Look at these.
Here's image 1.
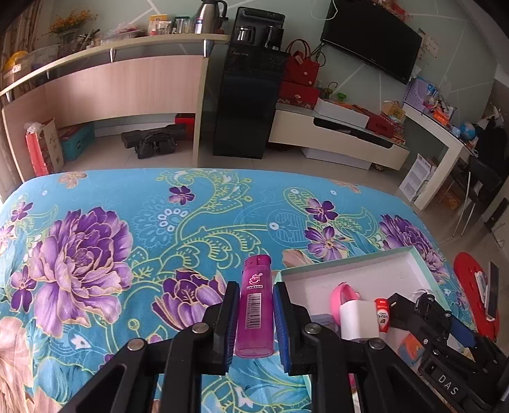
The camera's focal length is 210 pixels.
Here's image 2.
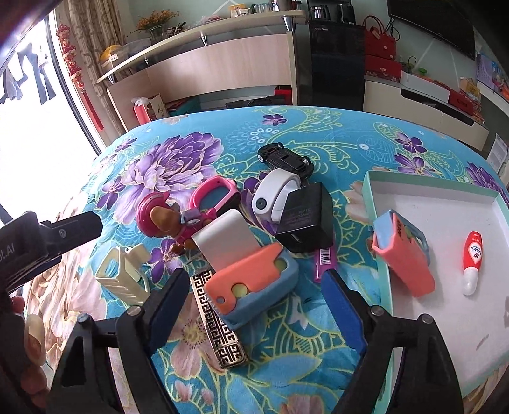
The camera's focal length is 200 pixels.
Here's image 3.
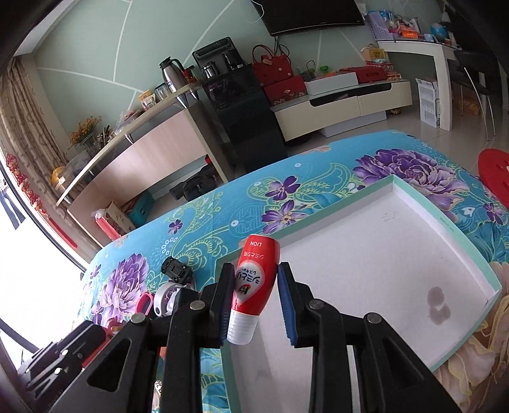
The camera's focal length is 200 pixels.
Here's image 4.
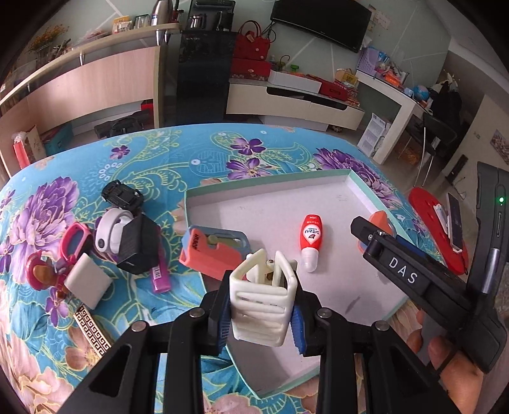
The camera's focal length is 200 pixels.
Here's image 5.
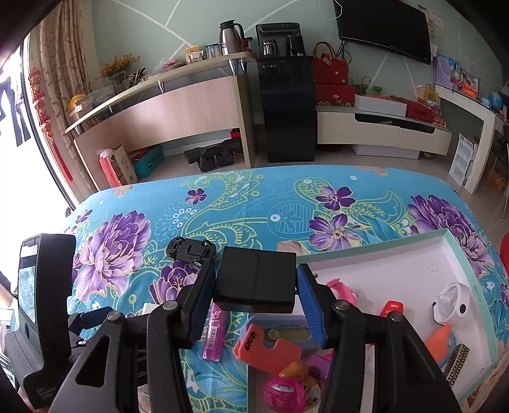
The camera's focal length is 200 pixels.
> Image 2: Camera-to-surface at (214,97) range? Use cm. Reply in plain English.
It's about 144.8 centimetres away.
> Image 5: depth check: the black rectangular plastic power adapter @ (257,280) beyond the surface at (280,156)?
no
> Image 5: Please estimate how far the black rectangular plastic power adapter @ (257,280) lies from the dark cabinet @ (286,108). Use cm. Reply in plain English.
About 115.2 centimetres.
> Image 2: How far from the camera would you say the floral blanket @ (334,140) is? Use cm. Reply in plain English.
Maybe 25.3 centimetres.
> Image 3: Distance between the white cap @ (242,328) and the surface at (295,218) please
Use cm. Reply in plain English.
It comes to 21.5 centimetres.
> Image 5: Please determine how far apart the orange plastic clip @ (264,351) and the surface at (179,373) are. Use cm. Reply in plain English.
Close to 9.9 centimetres.
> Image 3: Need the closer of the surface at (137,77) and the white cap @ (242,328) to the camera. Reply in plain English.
The white cap @ (242,328) is the nearer one.
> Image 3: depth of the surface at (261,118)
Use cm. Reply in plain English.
Looks like 111.2 centimetres.
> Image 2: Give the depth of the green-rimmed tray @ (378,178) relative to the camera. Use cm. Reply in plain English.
About 17.3 centimetres from the camera.
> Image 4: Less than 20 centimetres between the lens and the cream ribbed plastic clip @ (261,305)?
yes
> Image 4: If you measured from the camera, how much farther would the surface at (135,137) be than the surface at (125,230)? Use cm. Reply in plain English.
I'd say 13.1 centimetres.
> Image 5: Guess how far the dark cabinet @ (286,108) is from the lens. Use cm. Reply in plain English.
Maybe 101.4 centimetres.
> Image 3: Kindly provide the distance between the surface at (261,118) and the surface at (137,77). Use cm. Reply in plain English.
~111.3 centimetres
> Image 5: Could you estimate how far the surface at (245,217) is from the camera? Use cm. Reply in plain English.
Approximately 29.6 centimetres.
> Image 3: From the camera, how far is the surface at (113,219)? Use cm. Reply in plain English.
Estimated at 123.6 centimetres.
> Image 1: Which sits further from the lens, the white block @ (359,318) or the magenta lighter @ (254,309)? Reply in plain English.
The white block, it's more distant.
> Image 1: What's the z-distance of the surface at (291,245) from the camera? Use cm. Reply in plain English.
About 30.6 centimetres.
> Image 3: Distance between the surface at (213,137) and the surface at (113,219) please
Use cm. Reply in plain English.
Roughly 98.6 centimetres.
